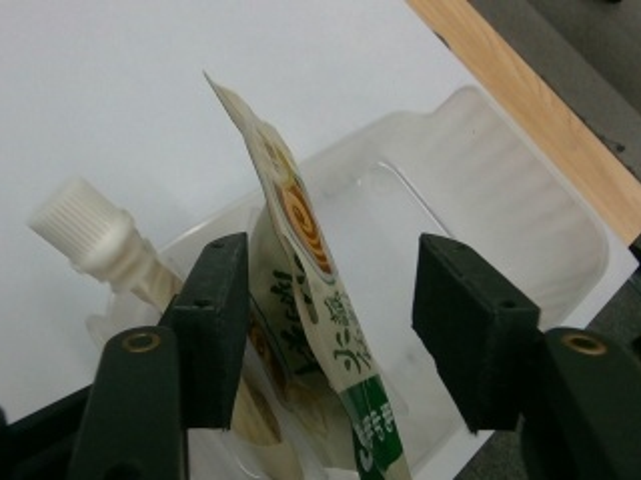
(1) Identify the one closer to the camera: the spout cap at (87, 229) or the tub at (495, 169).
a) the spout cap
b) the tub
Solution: a)
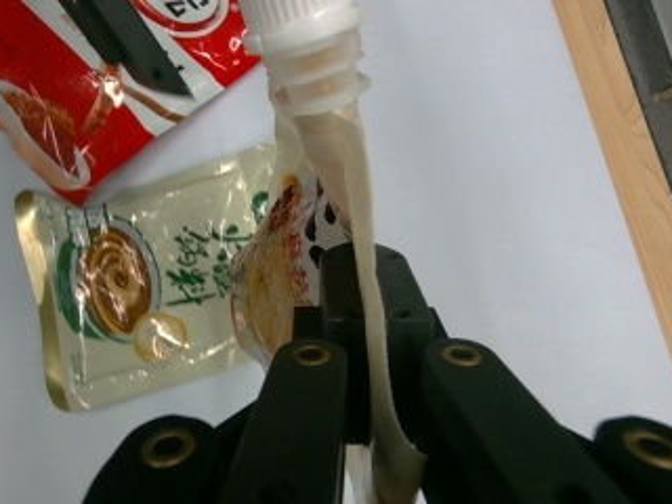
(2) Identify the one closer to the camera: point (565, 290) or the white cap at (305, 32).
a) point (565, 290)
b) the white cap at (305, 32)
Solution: b)
